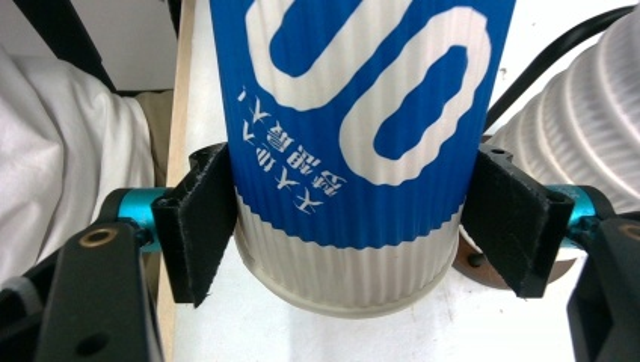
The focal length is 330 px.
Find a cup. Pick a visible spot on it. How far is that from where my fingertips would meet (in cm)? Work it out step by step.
Where the fingertips would meet: pixel (345, 199), depth ≈ 11.2 cm
Cup: pixel (356, 79), depth ≈ 6.2 cm
Ahead = object depth − fingertip depth = 6.2 − 11.2 = -5.0 cm
Right of the fingertips ≈ -0.2 cm
Down from the fingertips ≈ -2.6 cm
Straight-line distance = √(ahead² + right² + down²) = √((-5.0)² + (-0.2)² + (-2.6)²) = 5.6 cm
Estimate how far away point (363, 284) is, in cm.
8.7
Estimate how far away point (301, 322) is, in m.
0.195
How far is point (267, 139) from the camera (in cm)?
7.4
